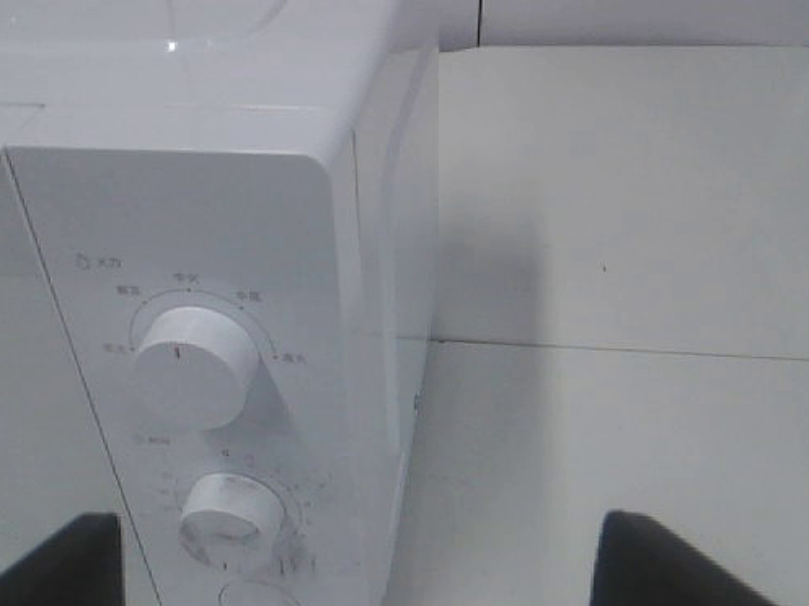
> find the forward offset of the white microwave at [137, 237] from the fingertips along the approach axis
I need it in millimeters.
137 mm
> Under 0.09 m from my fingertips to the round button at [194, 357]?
No
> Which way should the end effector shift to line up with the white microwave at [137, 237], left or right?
Left
